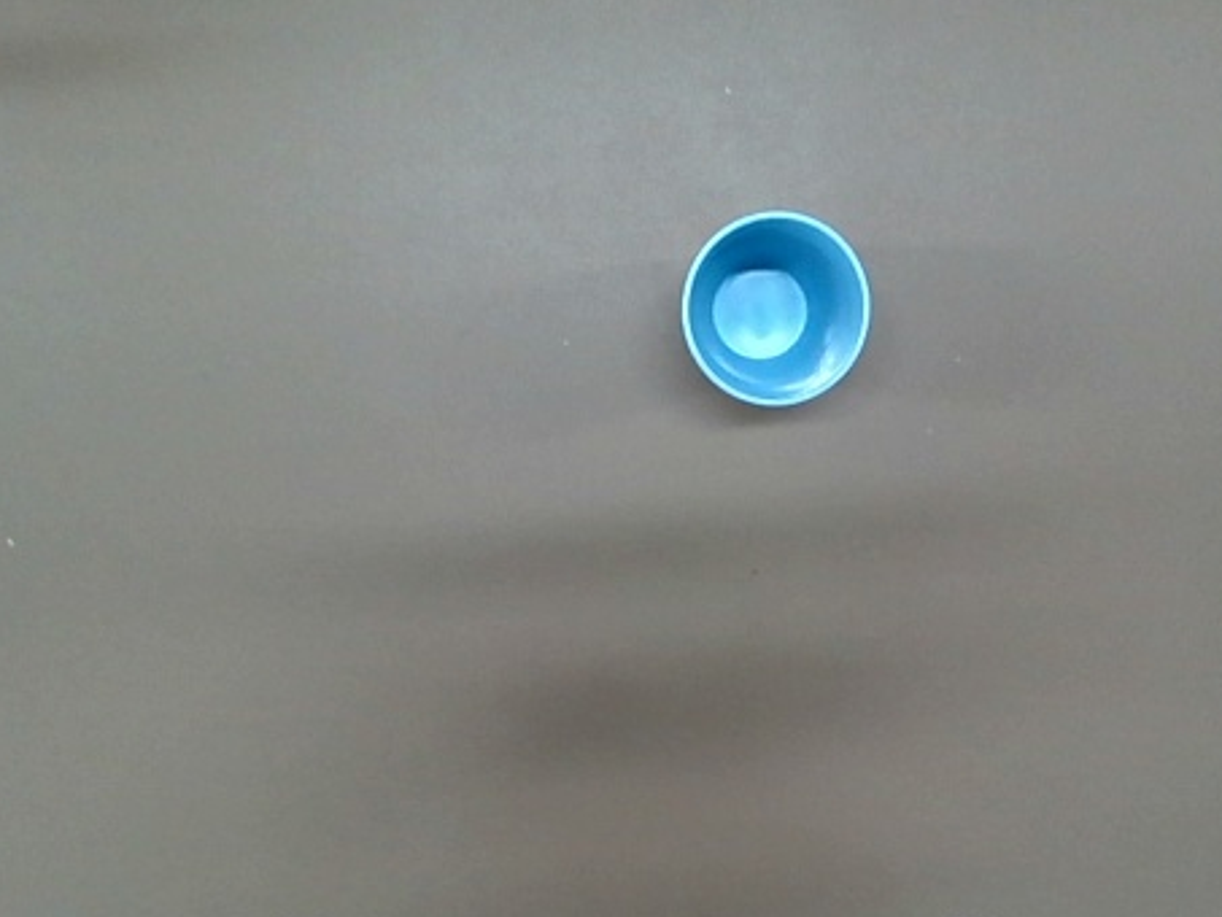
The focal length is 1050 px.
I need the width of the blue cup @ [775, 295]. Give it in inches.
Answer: Somewhere near 3.4 inches.
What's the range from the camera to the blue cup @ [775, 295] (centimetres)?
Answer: It's roughly 52.8 centimetres from the lens.
